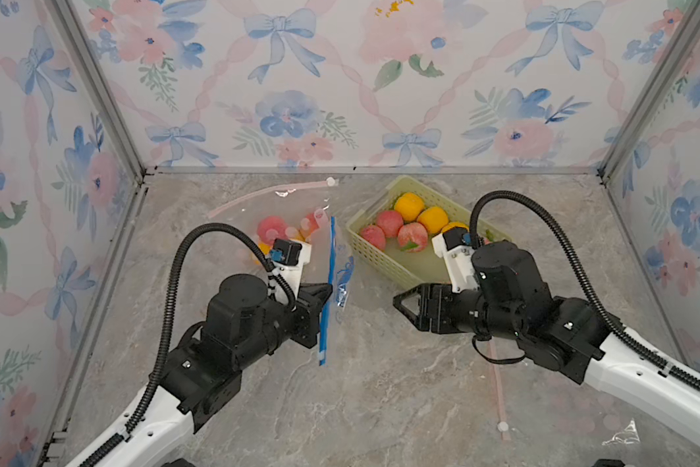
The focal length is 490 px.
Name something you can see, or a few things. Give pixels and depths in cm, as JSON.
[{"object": "pink peach green leaf", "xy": [409, 234], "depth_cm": 102.9}, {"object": "pink peach", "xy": [390, 221], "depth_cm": 104.9}]
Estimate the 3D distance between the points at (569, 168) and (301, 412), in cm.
89.5
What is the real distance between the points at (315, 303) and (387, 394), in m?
0.324
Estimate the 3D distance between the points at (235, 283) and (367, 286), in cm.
47.8
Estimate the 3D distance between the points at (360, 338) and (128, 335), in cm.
44.7
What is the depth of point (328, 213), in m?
1.009
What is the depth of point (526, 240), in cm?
109.6
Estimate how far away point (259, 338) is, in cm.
62.1
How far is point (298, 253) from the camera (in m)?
0.654
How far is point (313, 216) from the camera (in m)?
0.998
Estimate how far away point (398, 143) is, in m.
1.207
